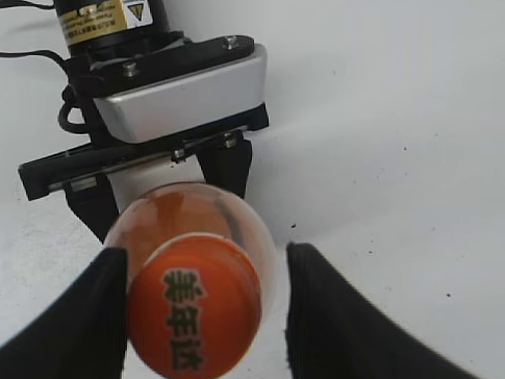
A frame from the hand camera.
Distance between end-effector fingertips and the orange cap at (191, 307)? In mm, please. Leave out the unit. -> 15
